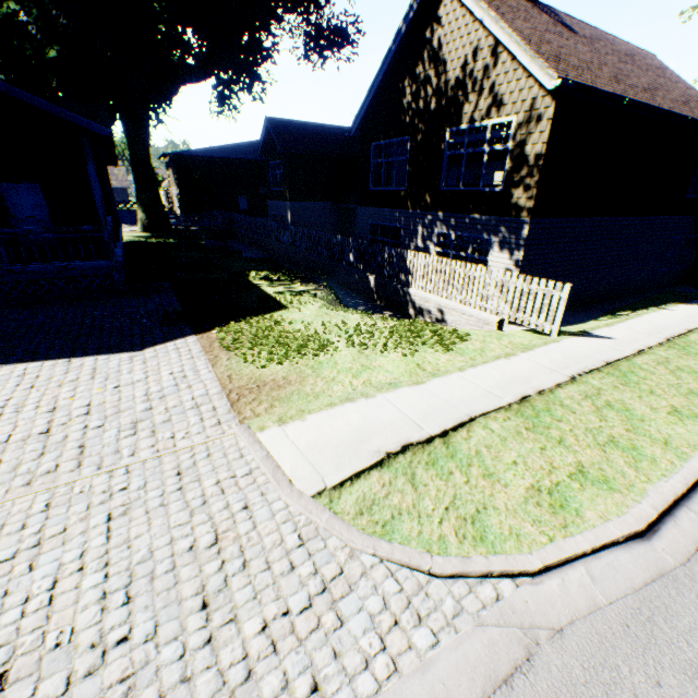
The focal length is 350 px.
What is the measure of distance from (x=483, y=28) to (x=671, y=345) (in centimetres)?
1089

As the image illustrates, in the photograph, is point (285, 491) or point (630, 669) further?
point (285, 491)

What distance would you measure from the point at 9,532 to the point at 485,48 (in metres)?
15.6

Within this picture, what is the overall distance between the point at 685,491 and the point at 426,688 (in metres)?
3.75

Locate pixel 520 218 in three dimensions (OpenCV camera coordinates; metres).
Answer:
(5.46, -4.15, 11.10)

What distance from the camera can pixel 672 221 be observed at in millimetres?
15969

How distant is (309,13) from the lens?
90.7 feet

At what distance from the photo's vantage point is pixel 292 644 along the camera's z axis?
2.55 m

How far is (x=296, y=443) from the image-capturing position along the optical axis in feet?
14.9

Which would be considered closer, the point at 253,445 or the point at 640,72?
the point at 253,445

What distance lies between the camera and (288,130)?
26109 millimetres

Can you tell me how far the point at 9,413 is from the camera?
5141mm

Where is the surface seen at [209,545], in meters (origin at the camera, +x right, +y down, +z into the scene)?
(-1.28, 1.82, 3.22)

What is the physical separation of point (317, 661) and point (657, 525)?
3638 mm

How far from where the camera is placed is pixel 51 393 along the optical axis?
5688mm

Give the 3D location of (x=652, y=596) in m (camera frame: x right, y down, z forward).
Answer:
(2.56, 2.08, 2.94)

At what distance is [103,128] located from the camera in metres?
8.97

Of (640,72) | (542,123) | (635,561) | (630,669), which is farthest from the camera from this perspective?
(640,72)

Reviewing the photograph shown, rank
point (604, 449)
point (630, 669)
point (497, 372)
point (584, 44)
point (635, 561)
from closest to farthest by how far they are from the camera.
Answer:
point (630, 669), point (635, 561), point (604, 449), point (497, 372), point (584, 44)

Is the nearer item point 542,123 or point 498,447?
point 498,447

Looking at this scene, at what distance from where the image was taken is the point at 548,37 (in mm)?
11156

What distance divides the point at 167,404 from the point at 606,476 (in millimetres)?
6062

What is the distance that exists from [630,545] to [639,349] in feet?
19.4
